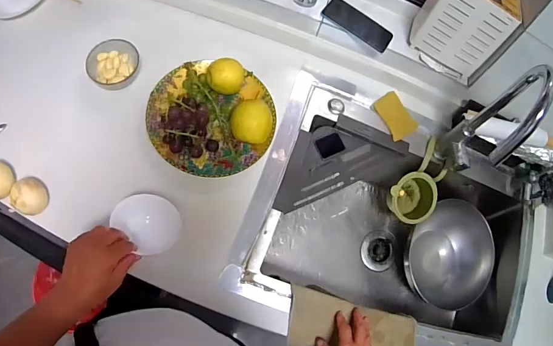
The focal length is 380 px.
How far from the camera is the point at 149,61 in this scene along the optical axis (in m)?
0.734

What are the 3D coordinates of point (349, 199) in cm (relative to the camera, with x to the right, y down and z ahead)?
(20.1, 7.4, 101.1)

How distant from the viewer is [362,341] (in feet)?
2.013

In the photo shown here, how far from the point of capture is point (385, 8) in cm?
79.3

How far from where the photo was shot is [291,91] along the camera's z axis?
31.75 inches

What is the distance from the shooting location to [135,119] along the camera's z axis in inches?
27.05

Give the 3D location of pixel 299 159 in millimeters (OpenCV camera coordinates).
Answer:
(47, -27, 767)

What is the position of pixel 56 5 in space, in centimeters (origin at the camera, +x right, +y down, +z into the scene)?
(-55.8, -42.5, 76.9)

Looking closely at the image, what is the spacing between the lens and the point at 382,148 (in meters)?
0.822

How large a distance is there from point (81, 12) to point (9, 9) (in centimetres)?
23.0

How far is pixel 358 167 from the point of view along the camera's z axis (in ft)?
2.643

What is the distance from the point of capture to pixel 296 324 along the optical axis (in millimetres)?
659

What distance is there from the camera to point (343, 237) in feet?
3.168

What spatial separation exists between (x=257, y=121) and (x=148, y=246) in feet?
0.950
